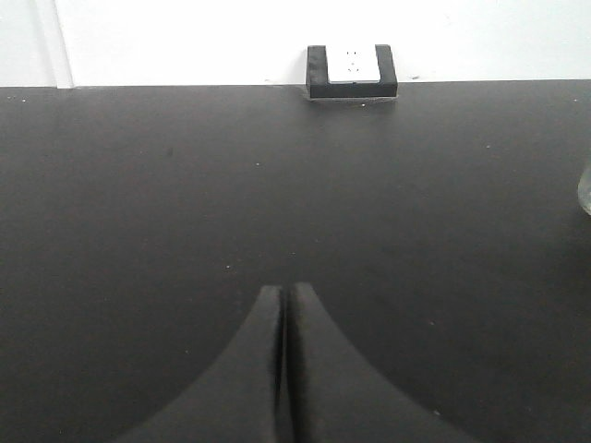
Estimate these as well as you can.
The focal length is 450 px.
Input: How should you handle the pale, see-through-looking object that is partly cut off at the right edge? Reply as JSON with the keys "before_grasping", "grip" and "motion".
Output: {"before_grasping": "move the camera to see the whole object", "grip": "gentle, in case it is fragile", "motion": "slow and steady"}
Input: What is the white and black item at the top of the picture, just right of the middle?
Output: It is an electrical power outlet with a white face in a black surround.
Input: How much distance separates the camera from the point at <500, 69>?
Output: 83.7 centimetres
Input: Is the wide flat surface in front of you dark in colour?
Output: Yes, the surface is black or nearly black.
Input: Depth check: which is nearer the camera, the point at <227, 24> or the point at <585, 190>?
Output: the point at <585, 190>
Input: depth of the point at <558, 79>
Output: 84.5 centimetres
